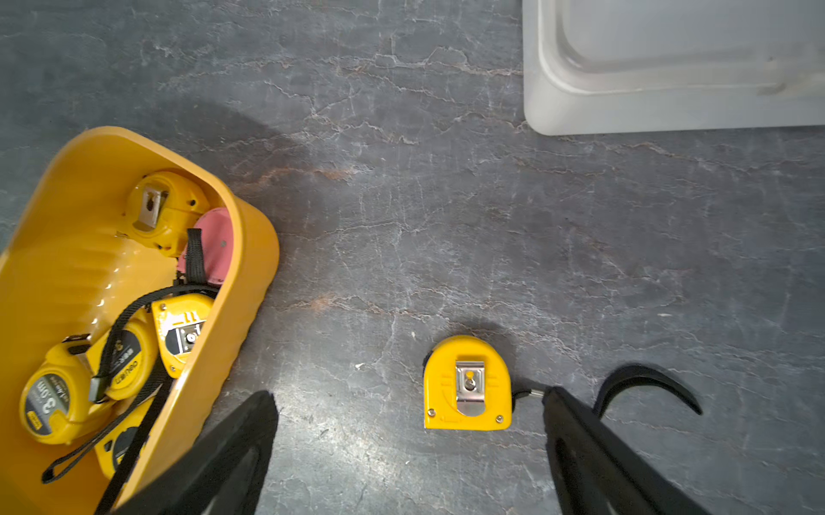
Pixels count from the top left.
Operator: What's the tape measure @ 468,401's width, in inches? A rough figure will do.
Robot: It's about 2 in across.
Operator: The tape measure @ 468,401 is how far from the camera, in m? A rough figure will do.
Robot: Looks like 0.19 m.
